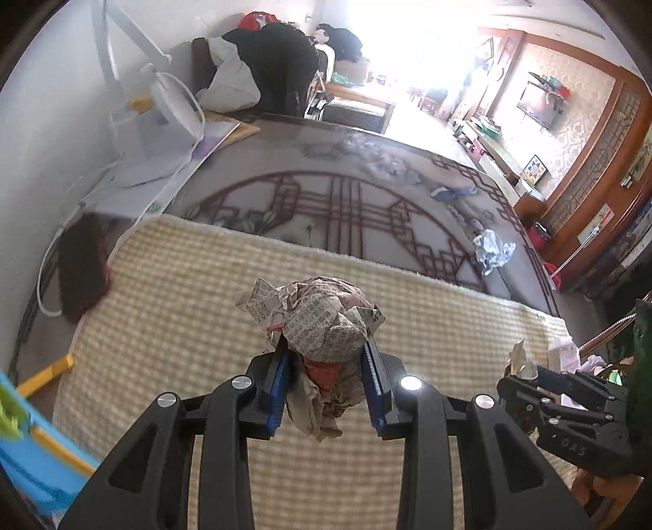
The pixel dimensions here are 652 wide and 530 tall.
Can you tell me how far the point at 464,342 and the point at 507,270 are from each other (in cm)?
19.7

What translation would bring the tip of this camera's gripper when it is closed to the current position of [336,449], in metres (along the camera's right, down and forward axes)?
(0.009, 0.110, 0.042)

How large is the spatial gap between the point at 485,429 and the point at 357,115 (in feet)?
6.667

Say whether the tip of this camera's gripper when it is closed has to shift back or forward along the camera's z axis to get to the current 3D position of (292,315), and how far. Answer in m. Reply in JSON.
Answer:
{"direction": "back", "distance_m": 0.031}

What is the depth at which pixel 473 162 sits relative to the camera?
265.1 centimetres

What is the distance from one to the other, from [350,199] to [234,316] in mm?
237

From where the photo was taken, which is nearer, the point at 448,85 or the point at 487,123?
the point at 487,123

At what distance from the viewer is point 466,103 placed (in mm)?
3138

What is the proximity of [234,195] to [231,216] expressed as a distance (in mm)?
45

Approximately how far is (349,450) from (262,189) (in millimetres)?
332

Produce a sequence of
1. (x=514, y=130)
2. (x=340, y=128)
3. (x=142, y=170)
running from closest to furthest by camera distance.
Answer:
(x=142, y=170), (x=340, y=128), (x=514, y=130)

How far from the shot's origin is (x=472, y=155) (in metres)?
2.681

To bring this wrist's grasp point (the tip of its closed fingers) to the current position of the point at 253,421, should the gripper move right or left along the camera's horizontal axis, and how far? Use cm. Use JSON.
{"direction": "left", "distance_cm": 2.2}

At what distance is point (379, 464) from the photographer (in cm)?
16.8

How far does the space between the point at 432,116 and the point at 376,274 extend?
4842mm

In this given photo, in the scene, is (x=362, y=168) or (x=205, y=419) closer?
(x=205, y=419)

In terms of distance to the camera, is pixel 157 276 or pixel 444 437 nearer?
pixel 444 437

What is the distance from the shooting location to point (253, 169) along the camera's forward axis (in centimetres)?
36.0

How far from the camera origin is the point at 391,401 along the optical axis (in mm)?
72

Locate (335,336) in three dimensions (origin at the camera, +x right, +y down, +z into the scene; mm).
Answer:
(4, 23, 93)

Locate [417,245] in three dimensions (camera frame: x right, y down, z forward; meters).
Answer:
(0.126, -0.041, 0.330)

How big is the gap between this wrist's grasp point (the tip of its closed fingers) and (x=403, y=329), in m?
0.147

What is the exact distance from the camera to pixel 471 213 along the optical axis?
0.425 metres

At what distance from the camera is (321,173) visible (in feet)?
1.269

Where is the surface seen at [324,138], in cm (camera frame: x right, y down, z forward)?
(-0.5, -28.4, 46.8)

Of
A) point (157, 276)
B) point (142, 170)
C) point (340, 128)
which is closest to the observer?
point (157, 276)

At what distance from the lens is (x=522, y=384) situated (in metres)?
0.134
